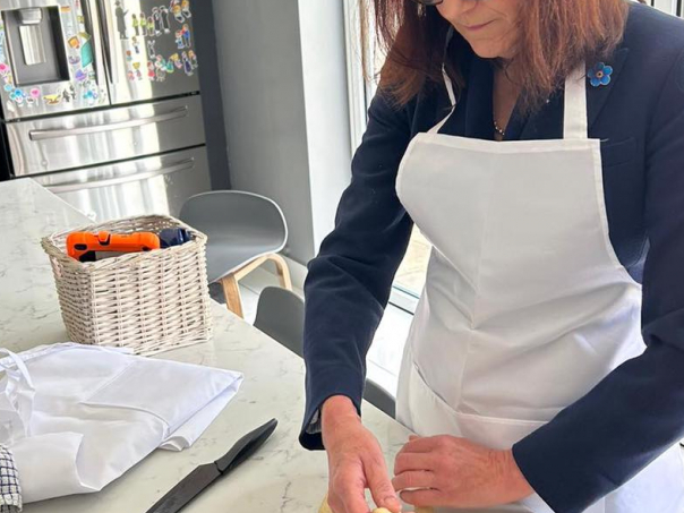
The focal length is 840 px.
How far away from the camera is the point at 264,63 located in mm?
3433

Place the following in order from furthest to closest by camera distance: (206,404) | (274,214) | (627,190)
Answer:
(274,214) → (206,404) → (627,190)

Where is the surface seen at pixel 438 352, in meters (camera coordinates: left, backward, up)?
(-0.12, -1.09, -0.12)

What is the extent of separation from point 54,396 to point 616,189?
72 centimetres

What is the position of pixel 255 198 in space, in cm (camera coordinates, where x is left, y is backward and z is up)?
(26, -249, 17)

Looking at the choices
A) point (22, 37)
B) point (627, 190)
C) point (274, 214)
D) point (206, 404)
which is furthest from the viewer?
point (22, 37)

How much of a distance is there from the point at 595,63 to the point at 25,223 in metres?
1.39

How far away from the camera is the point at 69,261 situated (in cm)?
118

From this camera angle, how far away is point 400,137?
1106mm

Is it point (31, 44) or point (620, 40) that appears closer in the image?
point (620, 40)

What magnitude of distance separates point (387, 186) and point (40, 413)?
20.7 inches

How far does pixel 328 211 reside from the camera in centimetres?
344

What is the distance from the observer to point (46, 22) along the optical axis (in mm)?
3180

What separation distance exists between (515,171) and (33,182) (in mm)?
1629

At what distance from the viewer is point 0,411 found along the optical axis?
3.29ft

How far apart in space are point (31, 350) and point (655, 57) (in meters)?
0.88

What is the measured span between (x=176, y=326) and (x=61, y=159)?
2.30 meters

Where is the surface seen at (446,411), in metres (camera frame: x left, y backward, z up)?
(-0.13, -1.07, -0.20)

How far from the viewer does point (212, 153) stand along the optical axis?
3.80m

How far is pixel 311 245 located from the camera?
347cm

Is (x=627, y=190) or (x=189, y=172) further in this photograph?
(x=189, y=172)

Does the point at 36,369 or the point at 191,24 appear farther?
the point at 191,24

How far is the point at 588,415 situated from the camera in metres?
0.83
